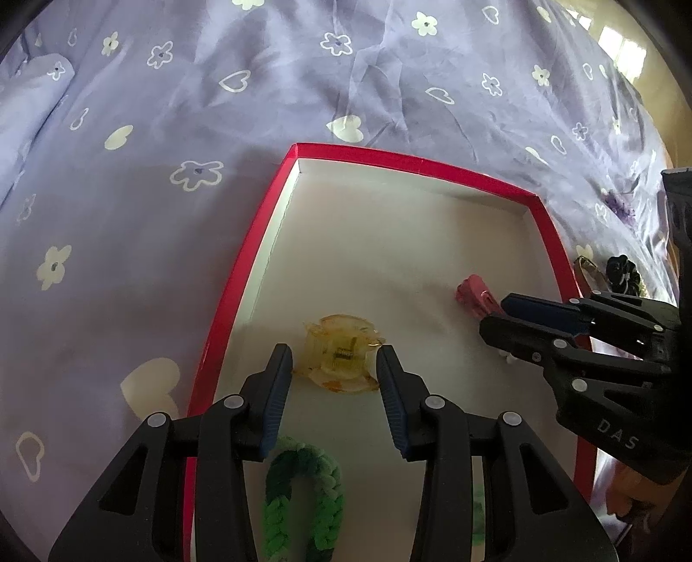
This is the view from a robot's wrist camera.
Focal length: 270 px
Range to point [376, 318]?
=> Approx. 14.1 cm
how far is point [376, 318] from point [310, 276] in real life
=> Approx. 4.4 cm
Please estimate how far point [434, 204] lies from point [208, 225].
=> Approx. 15.9 cm
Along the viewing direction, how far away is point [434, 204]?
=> Approx. 18.4 cm
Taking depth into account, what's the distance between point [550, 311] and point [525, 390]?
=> Approx. 4.8 cm
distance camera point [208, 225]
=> Approx. 15.2 cm
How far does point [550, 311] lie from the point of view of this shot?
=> Approx. 11.0 cm
